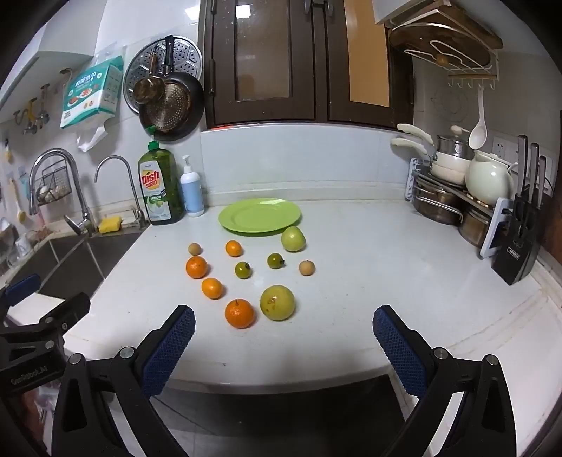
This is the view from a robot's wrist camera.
Query: What depth would a depth sensor at the camera report for the spot at pixel column 322, row 283? I need it in centimeters.
Result: 36.3
Query: If I drew a straight line from the spot at pixel column 313, row 192 to the spot at pixel column 370, row 323, how long would it be? I need it in centimeters.
Result: 49.6
Query: For this image, determine the depth of the spot at pixel column 386, row 119. I need it in centimeters.
Result: 63.8
Query: Please give distance of the spot at pixel column 386, row 119 from the spot at pixel column 277, row 196. I need it in centimeters.
Result: 50.4
